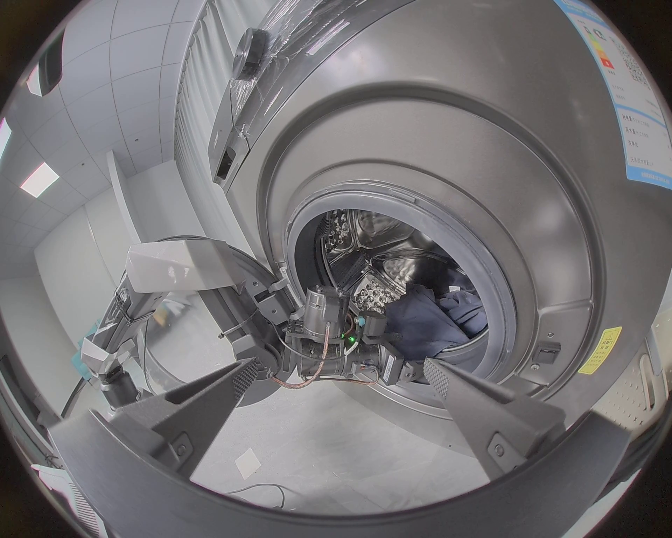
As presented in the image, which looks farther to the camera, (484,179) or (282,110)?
(282,110)

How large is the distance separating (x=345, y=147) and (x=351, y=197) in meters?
0.041

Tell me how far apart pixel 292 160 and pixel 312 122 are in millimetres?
52

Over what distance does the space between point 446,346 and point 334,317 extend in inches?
8.85

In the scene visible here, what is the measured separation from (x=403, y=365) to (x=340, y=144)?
0.271 metres

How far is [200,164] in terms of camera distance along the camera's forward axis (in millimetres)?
1677

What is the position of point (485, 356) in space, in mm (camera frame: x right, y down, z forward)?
(142, 84, 133)

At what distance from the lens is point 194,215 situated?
2.649m

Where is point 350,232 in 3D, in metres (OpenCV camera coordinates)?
(0.045, -0.115, 0.574)

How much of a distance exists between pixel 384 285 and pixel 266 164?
489mm

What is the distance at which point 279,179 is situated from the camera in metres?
0.204

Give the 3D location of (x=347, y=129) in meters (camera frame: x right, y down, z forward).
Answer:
(0.008, -0.105, 0.116)

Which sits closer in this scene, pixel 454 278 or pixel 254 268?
pixel 254 268

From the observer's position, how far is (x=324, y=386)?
637mm

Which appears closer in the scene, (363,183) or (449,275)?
(363,183)

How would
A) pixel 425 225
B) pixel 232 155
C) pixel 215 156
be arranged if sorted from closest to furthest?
pixel 425 225, pixel 232 155, pixel 215 156

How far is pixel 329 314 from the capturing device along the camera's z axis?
0.212m

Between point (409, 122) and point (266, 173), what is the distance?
7.16 inches

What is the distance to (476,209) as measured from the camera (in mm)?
92

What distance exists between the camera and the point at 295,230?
0.762 ft

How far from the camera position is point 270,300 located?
33.5 centimetres

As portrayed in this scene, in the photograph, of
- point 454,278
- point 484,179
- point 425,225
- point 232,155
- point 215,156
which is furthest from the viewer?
point 454,278

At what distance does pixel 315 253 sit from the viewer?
0.327m
